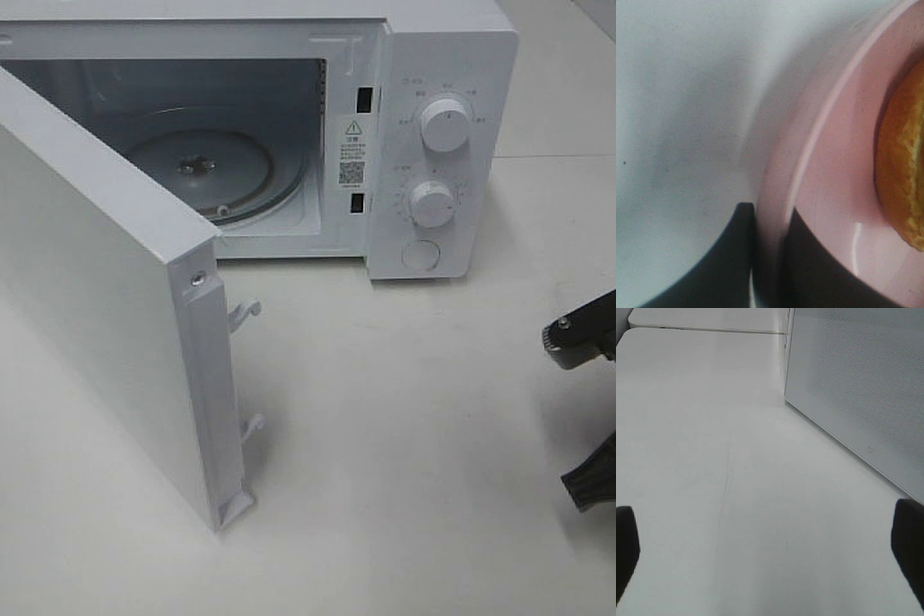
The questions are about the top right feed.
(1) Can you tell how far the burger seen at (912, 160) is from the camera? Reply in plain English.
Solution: Looking through the camera, the burger seen at (912, 160) is about 13.2 cm away.
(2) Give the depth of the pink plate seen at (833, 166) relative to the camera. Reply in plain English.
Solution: The distance between the lens and the pink plate seen at (833, 166) is 14.0 cm.
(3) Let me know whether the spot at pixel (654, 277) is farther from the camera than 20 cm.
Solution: No
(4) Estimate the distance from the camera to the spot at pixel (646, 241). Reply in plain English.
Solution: Looking through the camera, the spot at pixel (646, 241) is about 14.0 cm away.
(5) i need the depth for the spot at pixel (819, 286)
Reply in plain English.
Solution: The scene depth at the spot at pixel (819, 286) is 6.9 cm.
